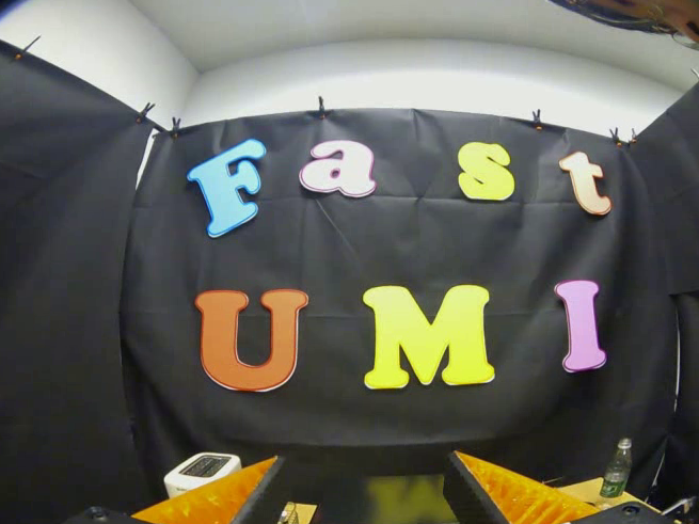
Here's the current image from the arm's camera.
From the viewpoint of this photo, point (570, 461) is 61.7 centimetres away.
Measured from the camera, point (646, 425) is 57.2 centimetres away.
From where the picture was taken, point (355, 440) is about 67.0 centimetres away.
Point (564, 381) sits 68.8 centimetres from the camera.
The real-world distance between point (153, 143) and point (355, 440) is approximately 118.7 centimetres.
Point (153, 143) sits 95.5 centimetres from the camera.
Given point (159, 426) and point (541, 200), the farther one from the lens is point (541, 200).
